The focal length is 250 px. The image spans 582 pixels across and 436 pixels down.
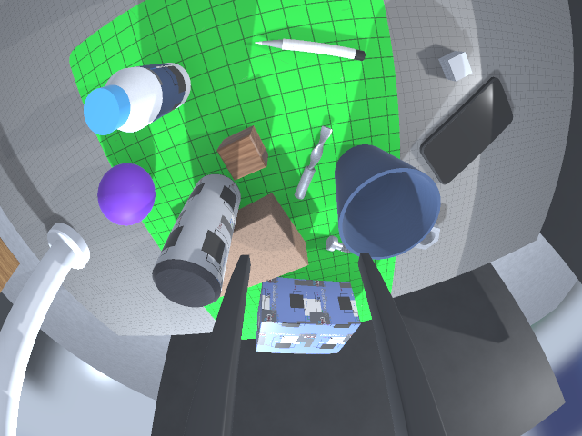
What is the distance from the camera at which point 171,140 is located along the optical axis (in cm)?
22.7

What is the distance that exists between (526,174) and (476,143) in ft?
0.514

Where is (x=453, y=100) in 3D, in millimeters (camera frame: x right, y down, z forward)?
(178, -129, 209)

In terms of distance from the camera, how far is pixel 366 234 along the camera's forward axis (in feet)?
0.762

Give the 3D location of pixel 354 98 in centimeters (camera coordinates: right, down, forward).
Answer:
(6.0, -11.4, 21.3)

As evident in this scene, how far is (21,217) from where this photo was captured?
26.5 centimetres

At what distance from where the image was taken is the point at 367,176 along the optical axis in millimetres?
170

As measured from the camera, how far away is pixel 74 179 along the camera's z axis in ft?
0.786

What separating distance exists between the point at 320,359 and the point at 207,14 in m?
0.686

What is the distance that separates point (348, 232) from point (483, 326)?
56.9 centimetres

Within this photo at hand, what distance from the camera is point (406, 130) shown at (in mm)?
232

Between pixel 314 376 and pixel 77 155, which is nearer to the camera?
pixel 77 155

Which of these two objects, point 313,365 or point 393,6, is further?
point 313,365

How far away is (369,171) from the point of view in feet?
0.575

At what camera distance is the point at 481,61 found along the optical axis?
17.7 centimetres

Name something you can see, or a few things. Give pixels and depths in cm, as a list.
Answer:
- bolt (334,243): 29.7 cm
- box (265,242): 25.9 cm
- cup (383,203): 25.6 cm
- pen (316,48): 17.6 cm
- block (243,153): 20.7 cm
- can (199,244): 16.5 cm

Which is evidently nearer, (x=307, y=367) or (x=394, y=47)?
(x=394, y=47)

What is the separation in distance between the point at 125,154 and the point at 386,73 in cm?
29.0
